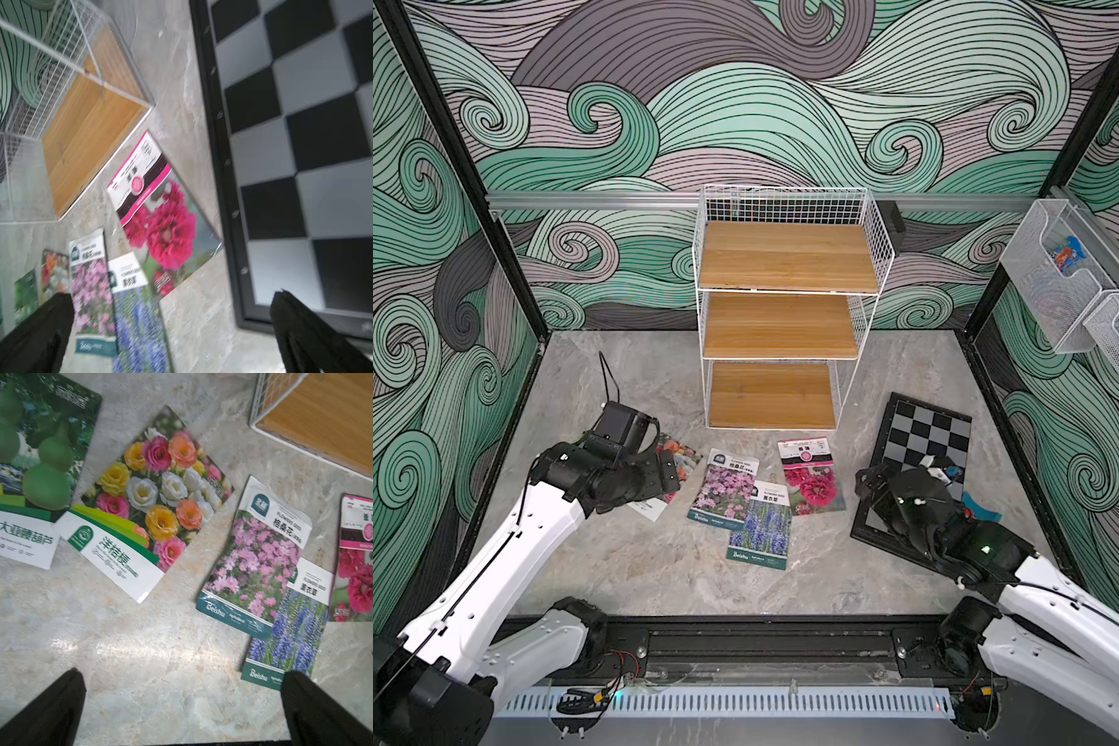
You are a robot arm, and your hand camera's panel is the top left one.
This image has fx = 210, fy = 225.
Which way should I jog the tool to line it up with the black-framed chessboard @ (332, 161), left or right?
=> Right.
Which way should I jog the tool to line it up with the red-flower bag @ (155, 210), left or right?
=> Left.
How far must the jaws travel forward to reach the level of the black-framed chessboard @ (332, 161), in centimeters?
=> Approximately 6.6 centimeters.
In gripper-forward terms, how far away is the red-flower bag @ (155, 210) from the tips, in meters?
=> Approximately 0.165 meters.
